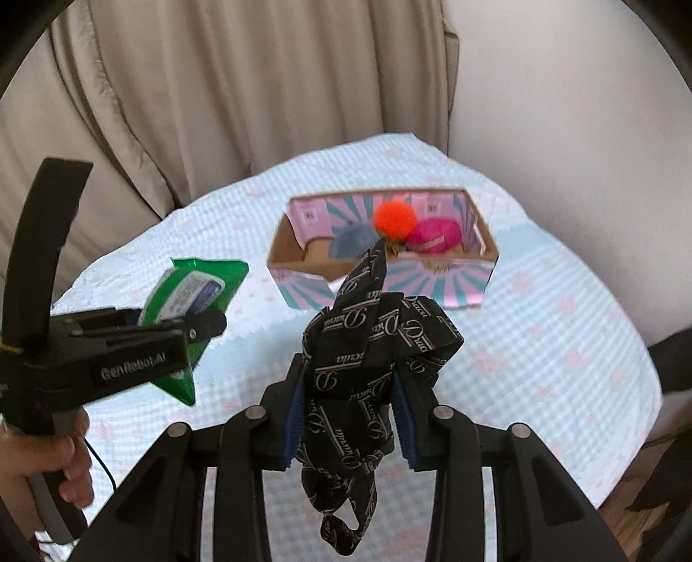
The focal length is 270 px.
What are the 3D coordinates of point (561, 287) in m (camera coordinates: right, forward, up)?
(0.389, 0.360, 0.016)

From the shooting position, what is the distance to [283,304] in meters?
0.436

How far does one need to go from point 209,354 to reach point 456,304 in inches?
15.68

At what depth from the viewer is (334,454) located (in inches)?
3.69

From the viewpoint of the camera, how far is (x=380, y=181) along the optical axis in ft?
2.005

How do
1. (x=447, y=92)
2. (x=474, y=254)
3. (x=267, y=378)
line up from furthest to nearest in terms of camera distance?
(x=447, y=92) > (x=267, y=378) > (x=474, y=254)

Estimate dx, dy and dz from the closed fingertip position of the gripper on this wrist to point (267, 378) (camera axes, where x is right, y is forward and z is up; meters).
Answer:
(-0.113, 0.228, -0.081)

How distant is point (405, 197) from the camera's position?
1.371 feet

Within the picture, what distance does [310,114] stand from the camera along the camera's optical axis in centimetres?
70.1

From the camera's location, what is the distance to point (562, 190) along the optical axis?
477 mm

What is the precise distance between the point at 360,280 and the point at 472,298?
305 millimetres

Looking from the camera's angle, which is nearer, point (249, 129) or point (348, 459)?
point (348, 459)

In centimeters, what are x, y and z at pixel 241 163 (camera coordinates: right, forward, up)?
(-36.0, 79.0, 45.9)

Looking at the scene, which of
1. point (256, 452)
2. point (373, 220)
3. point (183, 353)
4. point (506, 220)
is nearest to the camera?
point (256, 452)

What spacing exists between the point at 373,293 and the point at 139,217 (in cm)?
95.3

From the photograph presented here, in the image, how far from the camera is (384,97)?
2.435 ft

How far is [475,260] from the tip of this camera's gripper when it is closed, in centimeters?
25.2

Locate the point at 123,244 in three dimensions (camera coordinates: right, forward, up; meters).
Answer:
(-0.818, 0.711, 0.192)

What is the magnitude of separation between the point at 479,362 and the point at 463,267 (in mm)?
130

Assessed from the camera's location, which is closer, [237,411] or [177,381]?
[177,381]

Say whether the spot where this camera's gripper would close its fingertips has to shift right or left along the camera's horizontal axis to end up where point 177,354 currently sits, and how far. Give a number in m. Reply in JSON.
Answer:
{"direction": "left", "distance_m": 0.080}

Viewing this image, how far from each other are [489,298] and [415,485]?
29.2 cm

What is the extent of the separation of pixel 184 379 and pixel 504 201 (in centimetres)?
67.1

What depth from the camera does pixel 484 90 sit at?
54.3 centimetres

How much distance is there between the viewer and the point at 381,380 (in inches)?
3.88

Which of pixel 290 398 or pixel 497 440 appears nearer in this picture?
pixel 497 440

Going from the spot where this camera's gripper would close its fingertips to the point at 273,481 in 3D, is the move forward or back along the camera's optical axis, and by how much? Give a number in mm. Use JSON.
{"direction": "forward", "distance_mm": 134}
